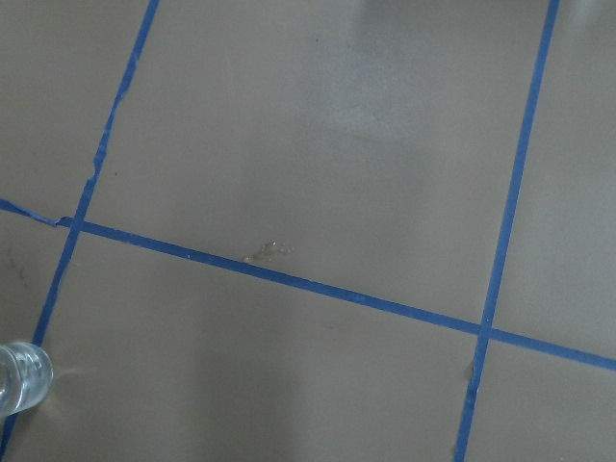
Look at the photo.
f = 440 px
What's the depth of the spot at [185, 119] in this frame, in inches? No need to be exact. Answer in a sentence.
Seen from the camera, the spot at [185, 119] lies at a depth of 17 in.
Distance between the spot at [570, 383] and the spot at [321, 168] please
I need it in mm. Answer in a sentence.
The 3D distance between the spot at [570, 383] and the spot at [321, 168] comes to 307 mm.
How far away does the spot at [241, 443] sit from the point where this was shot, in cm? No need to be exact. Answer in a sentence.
Along the camera's viewing axis, the spot at [241, 443] is 40 cm out.
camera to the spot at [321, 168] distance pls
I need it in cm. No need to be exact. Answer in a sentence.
The spot at [321, 168] sits 44 cm from the camera.
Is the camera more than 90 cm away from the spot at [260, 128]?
no
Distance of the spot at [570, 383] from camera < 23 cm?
no
